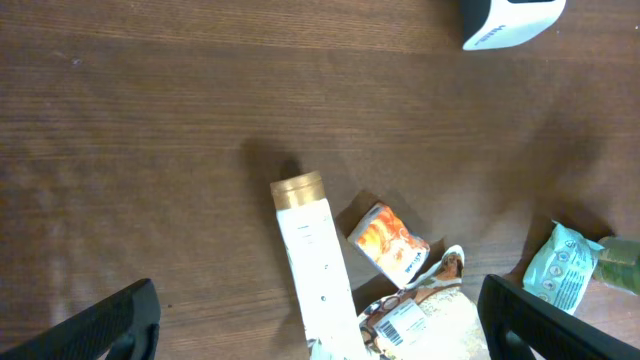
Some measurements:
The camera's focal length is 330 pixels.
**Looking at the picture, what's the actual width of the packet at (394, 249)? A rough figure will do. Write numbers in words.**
fifty millimetres

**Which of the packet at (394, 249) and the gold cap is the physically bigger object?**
the packet

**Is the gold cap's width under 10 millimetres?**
no

